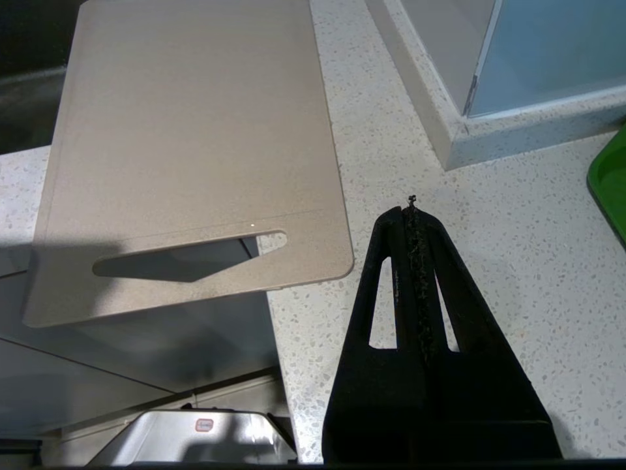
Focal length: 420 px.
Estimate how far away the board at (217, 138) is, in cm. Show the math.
Actual span ≈ 24.4 cm
Edge pixels: (47, 167), (329, 120)
Span in the image = √((329 − 47)² + (167 − 120)²) = 286 px
Distance from the camera = focal length × actual span ÷ span in the image = 420 × 24.4 ÷ 286 = 35.8 cm
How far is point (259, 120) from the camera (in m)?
0.383
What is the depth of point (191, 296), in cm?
30.8
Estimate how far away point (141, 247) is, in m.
0.325
